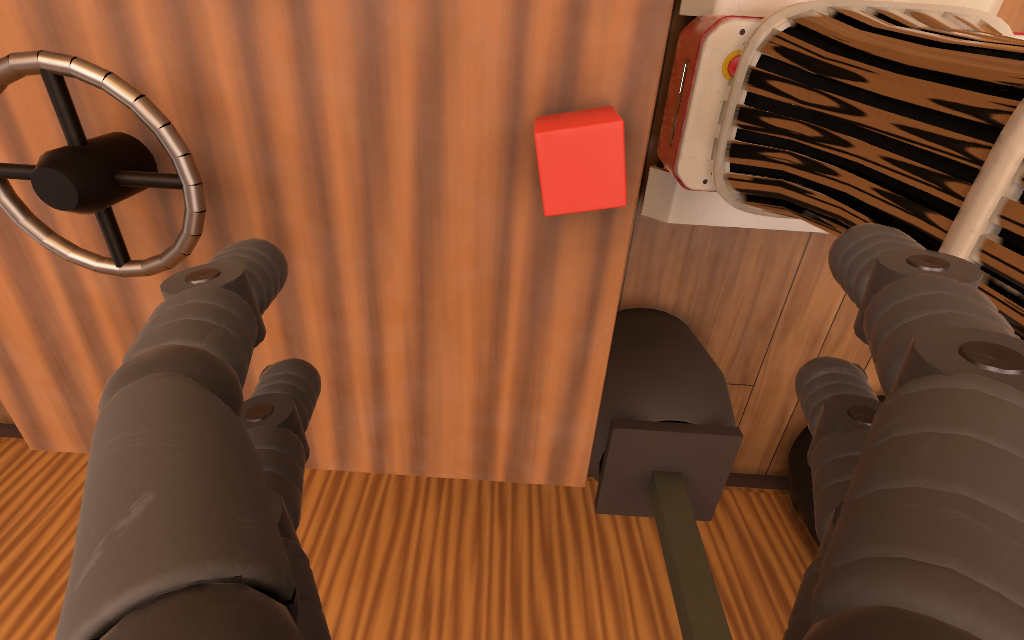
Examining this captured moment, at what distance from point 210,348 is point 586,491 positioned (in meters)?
1.563

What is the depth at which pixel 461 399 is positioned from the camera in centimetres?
49.2

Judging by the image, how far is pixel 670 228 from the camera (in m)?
1.229

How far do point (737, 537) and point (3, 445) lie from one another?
220.1cm

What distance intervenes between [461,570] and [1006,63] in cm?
134.1

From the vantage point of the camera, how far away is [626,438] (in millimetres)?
1034

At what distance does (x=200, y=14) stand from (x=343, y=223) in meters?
0.157

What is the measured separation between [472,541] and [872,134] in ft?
4.054

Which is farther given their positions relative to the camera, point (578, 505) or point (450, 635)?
point (578, 505)

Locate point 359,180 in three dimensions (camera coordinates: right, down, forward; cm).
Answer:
(-11.4, -10.5, 38.6)

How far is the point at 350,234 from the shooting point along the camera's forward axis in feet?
1.341

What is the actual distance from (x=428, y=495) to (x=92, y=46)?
134.5 centimetres

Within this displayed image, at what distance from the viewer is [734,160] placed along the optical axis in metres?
0.867

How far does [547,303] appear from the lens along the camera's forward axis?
434 millimetres

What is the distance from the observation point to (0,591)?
120.2 cm

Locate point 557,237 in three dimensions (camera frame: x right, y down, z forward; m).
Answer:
(0.036, -0.065, 0.403)

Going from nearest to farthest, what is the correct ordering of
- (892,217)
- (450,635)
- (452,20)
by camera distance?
(452,20) → (892,217) → (450,635)

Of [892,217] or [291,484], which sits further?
[892,217]

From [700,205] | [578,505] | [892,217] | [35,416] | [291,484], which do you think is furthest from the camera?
[578,505]

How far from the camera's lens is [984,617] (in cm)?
3.9

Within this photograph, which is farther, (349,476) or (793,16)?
(349,476)

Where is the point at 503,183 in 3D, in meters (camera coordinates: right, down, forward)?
(-0.006, -0.102, 0.382)

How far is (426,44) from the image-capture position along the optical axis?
337 mm
